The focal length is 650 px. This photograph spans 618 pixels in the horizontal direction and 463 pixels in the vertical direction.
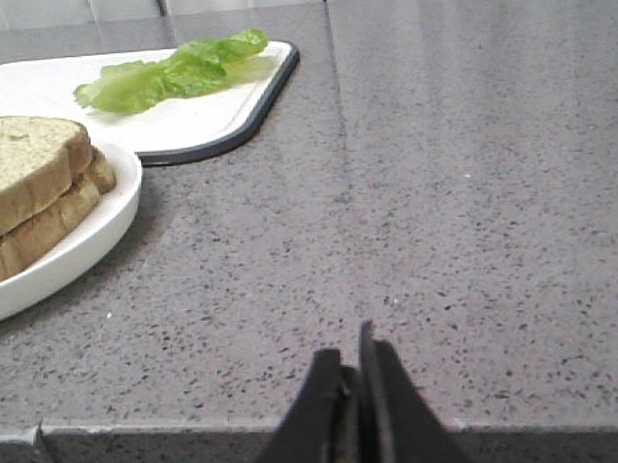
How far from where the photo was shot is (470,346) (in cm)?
22.2

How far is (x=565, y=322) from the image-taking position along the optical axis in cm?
22.5

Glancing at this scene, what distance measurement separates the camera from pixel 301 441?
0.08 m

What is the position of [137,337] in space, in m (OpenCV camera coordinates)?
(-0.064, 0.040, 0.253)

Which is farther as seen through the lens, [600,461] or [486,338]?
[486,338]

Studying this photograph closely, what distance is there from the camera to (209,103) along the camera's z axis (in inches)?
18.27

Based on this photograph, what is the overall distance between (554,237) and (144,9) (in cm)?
64.8

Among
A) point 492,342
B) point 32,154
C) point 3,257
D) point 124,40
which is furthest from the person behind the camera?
point 124,40

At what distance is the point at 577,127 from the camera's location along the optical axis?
361mm

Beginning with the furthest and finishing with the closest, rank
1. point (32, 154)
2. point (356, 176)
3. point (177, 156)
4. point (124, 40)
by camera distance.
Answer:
point (124, 40) → point (177, 156) → point (356, 176) → point (32, 154)

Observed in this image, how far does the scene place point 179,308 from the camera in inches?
10.46

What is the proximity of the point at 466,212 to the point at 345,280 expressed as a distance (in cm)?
7.2

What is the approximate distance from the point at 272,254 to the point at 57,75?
38.1 cm

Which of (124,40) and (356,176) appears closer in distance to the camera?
(356,176)

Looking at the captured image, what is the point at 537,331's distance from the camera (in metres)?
0.22

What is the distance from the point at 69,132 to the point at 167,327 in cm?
13.9

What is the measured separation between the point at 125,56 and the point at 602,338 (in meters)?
0.51

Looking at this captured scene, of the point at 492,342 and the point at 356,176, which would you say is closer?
the point at 492,342

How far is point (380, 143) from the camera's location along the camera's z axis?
1.246 ft

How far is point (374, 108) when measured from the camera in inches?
16.87

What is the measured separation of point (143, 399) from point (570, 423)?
0.444 feet

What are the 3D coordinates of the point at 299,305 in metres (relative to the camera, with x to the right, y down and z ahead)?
(-0.004, 0.029, 0.256)

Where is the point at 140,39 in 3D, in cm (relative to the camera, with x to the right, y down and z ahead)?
(-17.4, -20.0, 69.1)
